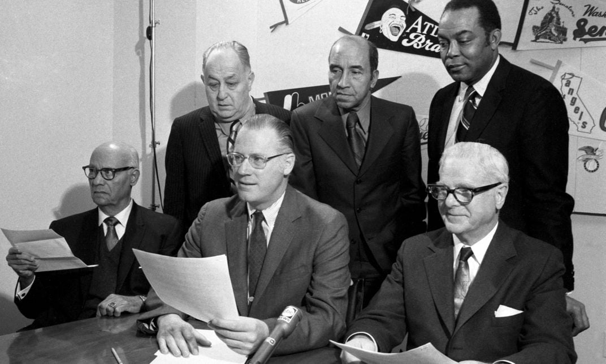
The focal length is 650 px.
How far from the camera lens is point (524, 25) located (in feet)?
11.8

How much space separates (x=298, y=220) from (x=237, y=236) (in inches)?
9.5

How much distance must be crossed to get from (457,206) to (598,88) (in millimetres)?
1688

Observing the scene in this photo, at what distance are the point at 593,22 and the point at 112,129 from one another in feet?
11.2

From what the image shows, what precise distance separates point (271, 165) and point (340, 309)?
0.61 meters

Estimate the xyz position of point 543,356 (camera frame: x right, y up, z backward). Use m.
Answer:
(0.73, -0.53, -1.97)

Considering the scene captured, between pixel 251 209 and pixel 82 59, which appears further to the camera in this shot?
pixel 82 59

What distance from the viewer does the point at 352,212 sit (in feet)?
9.98

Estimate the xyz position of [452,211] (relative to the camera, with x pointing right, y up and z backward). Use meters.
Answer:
(0.52, -0.10, -2.27)

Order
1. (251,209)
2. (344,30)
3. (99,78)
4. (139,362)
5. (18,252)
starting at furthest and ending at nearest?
(99,78), (344,30), (18,252), (251,209), (139,362)

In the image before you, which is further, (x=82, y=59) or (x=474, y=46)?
(x=82, y=59)

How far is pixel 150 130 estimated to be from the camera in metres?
4.83

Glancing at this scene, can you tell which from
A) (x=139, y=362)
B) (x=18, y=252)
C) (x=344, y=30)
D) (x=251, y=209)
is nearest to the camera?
(x=139, y=362)

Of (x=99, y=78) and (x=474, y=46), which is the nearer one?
(x=474, y=46)

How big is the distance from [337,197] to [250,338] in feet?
3.98

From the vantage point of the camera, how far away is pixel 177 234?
3363 millimetres

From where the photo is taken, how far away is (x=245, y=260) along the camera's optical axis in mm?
2443

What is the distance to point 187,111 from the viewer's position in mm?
4672

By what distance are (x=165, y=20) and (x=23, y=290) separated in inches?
89.5

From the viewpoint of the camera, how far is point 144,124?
487 cm

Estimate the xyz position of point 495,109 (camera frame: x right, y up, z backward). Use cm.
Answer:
(82, 31, -276)

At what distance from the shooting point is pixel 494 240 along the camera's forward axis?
2.26m

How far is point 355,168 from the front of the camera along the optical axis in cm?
303
